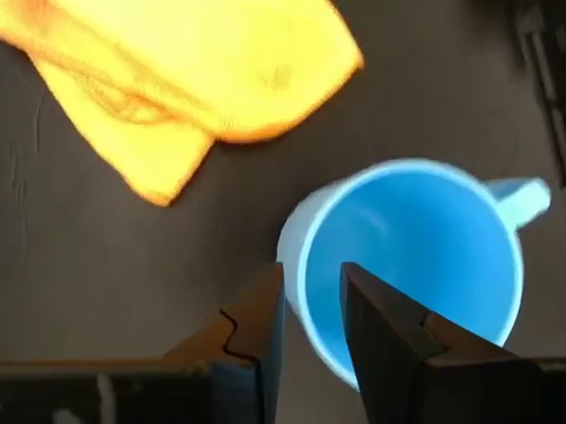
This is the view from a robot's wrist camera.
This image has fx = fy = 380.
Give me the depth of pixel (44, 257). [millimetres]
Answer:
About 203 mm
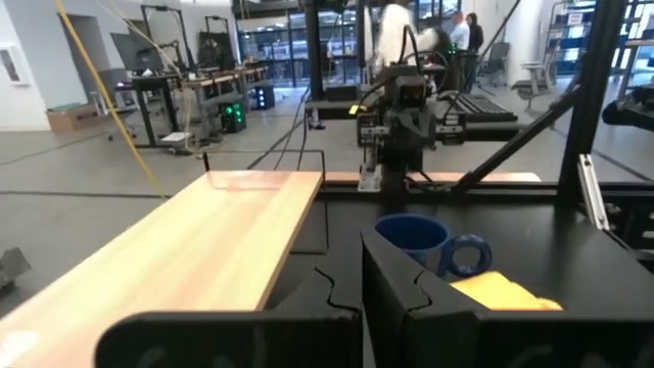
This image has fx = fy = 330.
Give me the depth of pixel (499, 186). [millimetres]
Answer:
About 741 mm
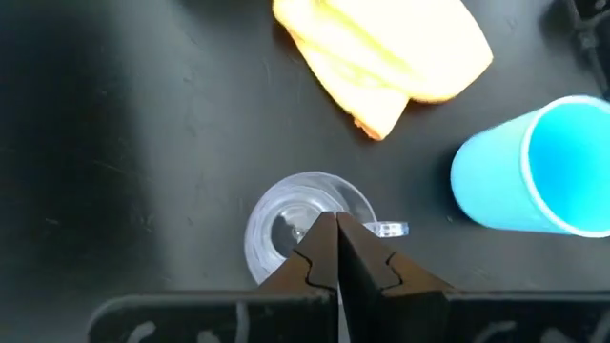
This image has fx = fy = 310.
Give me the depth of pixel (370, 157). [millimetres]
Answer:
About 262 mm
